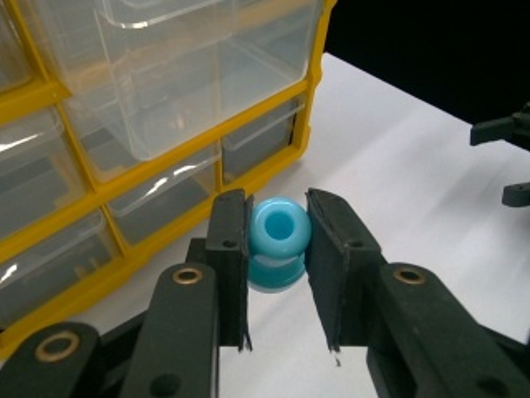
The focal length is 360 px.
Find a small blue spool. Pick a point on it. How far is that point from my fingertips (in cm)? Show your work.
Where the fingertips would meet: at (269, 223), depth: about 11.4 cm
Small blue spool: at (280, 244), depth: about 9.4 cm
Forward = object depth - fingertip depth = 9.4 - 11.4 = -2.0 cm
Right of the fingertips: about 0.1 cm
Down from the fingertips: about 0.4 cm
Straight-line distance = sqrt(forward^2 + right^2 + down^2) = sqrt((-2.0)^2 + 0.1^2 + 0.4^2) = 2.0 cm
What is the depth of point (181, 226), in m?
0.372
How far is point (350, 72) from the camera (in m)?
0.608
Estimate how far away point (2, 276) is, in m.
0.251
